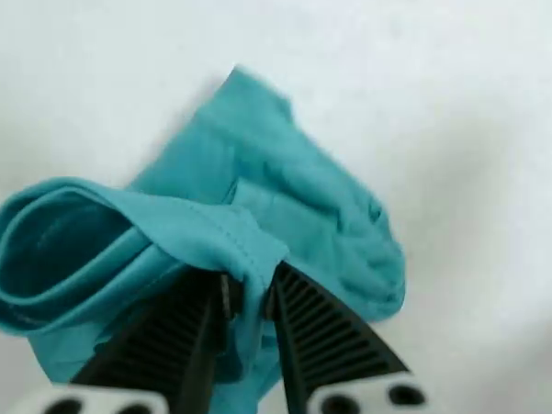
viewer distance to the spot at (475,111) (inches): 6.2
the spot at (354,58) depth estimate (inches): 5.9
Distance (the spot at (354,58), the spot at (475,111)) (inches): 2.0
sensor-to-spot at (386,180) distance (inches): 6.7
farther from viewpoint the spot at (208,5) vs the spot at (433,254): spot at (433,254)
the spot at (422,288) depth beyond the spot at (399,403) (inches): 4.4
